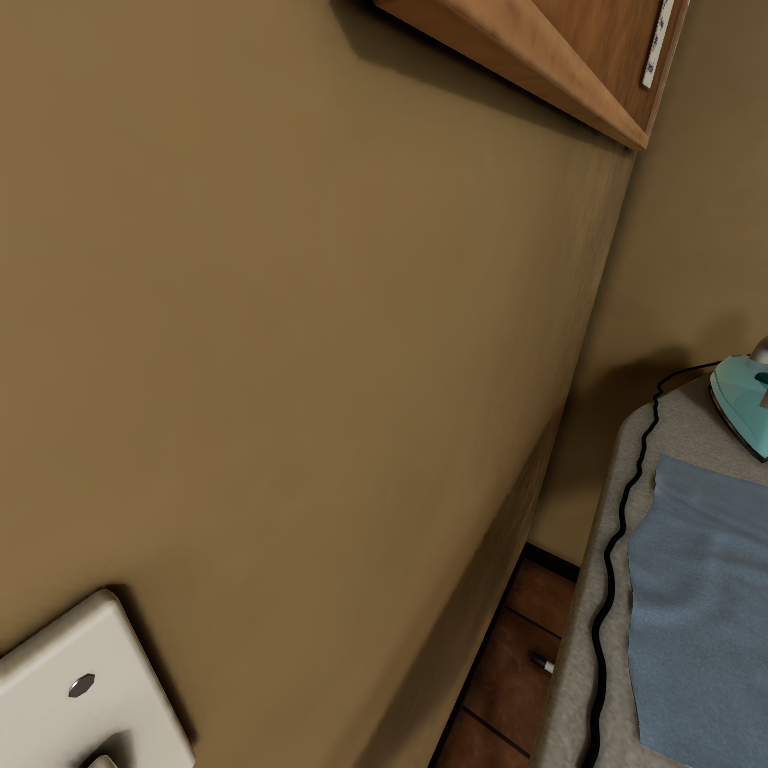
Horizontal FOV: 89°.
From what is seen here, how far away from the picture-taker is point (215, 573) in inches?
5.65

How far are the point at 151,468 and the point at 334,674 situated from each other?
0.778ft

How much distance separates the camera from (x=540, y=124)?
11.55 inches

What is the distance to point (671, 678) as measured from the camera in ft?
1.09

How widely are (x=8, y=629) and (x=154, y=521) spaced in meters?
0.04

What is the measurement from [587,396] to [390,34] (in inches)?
44.81

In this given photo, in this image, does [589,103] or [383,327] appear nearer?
[383,327]

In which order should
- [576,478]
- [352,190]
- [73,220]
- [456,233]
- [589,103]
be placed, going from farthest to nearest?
[576,478] → [589,103] → [456,233] → [352,190] → [73,220]

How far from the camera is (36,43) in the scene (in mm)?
69

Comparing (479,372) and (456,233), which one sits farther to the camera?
(479,372)

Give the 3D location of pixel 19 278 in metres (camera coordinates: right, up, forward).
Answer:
(-0.071, 0.020, 0.076)

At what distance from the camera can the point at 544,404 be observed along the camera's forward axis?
77.0 cm

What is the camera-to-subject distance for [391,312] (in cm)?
19.3

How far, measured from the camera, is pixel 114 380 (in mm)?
95

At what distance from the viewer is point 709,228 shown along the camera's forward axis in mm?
828

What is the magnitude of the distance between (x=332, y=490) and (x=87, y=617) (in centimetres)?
10.8

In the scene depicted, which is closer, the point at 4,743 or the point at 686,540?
the point at 4,743

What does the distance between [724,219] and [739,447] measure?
50.1 centimetres

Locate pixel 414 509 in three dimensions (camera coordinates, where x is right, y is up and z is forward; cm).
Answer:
(2.4, -9.9, 30.6)

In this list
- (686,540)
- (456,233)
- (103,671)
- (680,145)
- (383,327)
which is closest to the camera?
(103,671)

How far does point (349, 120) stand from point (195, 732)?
0.24 metres

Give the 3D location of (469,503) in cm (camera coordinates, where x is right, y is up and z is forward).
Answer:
(10.2, -14.2, 46.4)

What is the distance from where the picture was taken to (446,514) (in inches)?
15.40
